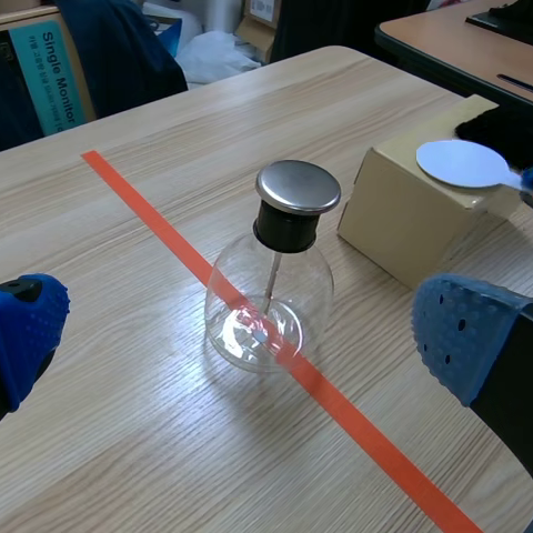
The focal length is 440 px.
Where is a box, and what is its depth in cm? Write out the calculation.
Position in the image: (31, 38)
Endpoints: (19, 79), (76, 51)
Span in the image = √((76 - 19)² + (79 - 51)²) = 64 px
Real span ≈ 8.2 cm
Distance = focal length × real span / span in the image = 440 × 8.2 / 64 = 56.4 cm
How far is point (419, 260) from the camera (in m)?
0.38
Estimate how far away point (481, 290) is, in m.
0.09
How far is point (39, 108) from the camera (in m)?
0.59
